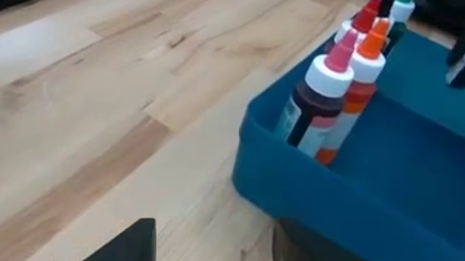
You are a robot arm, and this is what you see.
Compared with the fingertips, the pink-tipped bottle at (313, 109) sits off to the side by 3 inches to the right.
